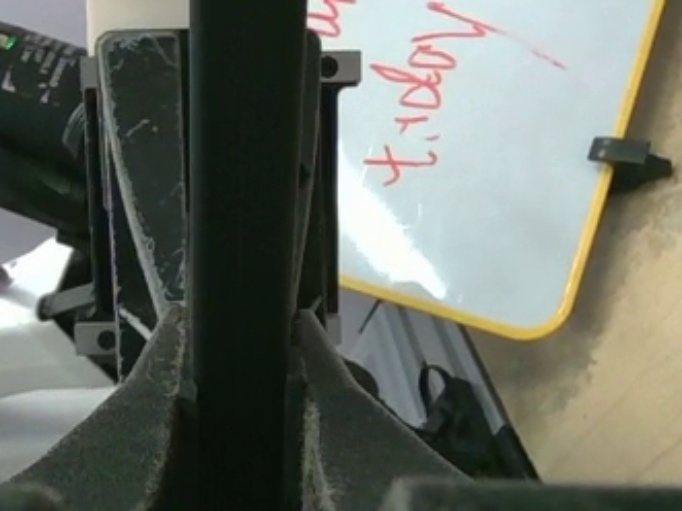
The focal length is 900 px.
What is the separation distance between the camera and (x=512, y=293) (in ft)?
1.632

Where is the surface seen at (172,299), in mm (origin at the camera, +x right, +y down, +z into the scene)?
(-41, 11, 214)

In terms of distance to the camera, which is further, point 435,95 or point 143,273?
point 435,95

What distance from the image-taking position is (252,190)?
0.087 meters

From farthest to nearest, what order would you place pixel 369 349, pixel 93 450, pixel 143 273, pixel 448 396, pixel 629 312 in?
pixel 369 349
pixel 448 396
pixel 629 312
pixel 143 273
pixel 93 450

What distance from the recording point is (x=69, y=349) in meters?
0.390

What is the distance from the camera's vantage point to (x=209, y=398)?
0.310 feet

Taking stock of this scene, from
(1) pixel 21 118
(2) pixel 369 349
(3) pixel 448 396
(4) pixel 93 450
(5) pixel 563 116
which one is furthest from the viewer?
(2) pixel 369 349

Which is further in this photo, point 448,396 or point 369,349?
point 369,349

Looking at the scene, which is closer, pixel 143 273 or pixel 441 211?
pixel 143 273

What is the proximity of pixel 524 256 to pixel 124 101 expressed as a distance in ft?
1.039

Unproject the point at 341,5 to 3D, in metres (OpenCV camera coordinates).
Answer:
(-0.001, -0.159, 0.567)

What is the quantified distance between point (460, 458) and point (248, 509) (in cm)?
46.0

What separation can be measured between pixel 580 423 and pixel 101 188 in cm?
31.4

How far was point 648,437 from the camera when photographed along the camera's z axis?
426 mm

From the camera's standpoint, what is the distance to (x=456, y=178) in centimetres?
52.1

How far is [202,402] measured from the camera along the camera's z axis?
0.097m

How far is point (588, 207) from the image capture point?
1.634 ft

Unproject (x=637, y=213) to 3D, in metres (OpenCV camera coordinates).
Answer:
(0.159, -0.023, 0.502)

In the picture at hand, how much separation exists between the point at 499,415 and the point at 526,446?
39 mm

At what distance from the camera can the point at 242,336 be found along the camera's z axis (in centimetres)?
9.3

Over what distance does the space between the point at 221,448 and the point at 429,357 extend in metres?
0.574
